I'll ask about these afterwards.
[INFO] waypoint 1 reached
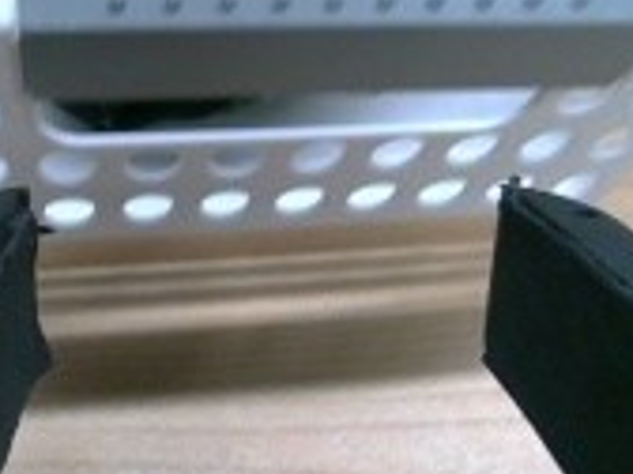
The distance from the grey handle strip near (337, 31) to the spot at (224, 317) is 74 mm.
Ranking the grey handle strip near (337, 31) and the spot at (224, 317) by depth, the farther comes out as the spot at (224, 317).
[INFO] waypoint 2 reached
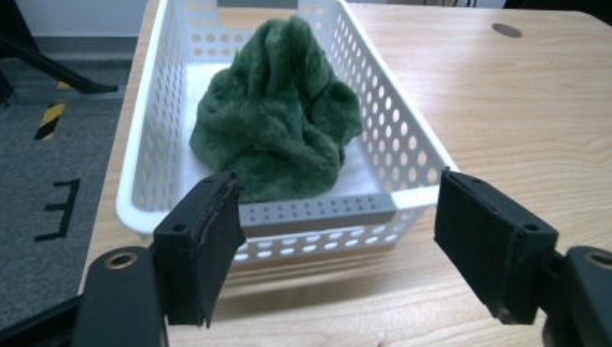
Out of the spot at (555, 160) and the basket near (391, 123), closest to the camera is the basket near (391, 123).
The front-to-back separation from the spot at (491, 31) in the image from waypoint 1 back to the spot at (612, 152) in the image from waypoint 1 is 58 mm.
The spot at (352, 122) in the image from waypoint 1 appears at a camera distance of 187 mm.
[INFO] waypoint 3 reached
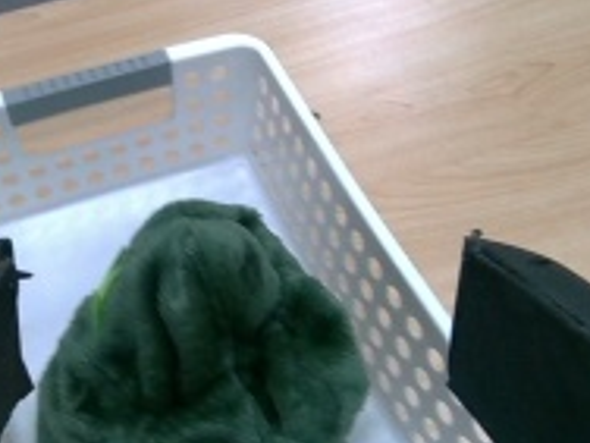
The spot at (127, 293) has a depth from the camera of 220 mm.
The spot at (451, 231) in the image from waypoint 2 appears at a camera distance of 93 mm.
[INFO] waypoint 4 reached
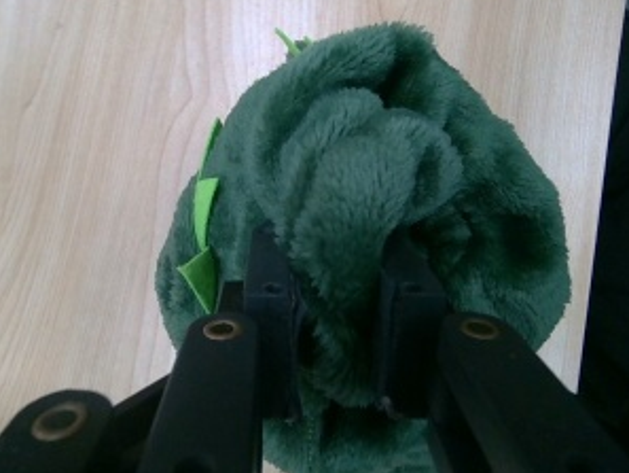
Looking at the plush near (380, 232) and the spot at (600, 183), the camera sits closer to the plush near (380, 232).
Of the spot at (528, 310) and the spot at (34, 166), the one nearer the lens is the spot at (528, 310).
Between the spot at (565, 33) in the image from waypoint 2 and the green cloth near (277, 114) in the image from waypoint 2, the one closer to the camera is the green cloth near (277, 114) in the image from waypoint 2.
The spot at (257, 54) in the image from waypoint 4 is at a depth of 281 mm.
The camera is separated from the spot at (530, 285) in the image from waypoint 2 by 71 mm.
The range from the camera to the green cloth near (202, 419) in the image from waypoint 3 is 214 mm.
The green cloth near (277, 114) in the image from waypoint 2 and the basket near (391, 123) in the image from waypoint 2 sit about 86 mm from each other.
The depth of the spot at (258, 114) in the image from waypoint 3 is 346 mm.
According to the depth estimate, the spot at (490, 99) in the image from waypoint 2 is 375 mm from the camera.
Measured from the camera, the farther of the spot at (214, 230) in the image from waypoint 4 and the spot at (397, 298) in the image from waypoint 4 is the spot at (214, 230) in the image from waypoint 4.
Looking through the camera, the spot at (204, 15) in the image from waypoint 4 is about 282 mm away.
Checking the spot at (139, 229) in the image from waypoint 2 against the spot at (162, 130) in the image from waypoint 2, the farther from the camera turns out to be the spot at (162, 130) in the image from waypoint 2.
